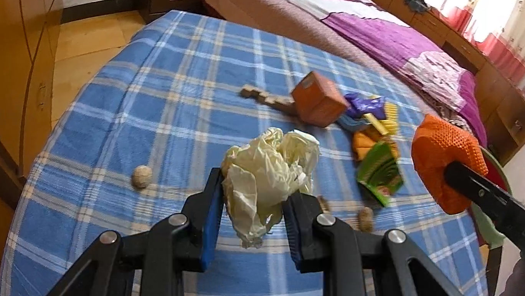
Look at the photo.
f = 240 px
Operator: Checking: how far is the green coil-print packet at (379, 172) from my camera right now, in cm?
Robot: Around 23.6 cm.
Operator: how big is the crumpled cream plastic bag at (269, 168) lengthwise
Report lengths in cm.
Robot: Around 5.2 cm.
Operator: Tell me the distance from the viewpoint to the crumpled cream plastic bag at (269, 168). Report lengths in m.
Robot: Around 0.093 m.
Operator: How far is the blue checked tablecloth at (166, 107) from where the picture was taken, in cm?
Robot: Around 24.2 cm.
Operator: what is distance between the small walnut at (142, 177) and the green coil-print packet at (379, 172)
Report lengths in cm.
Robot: Around 24.2 cm.
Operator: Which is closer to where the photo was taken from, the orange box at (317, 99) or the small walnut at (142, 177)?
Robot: The small walnut.
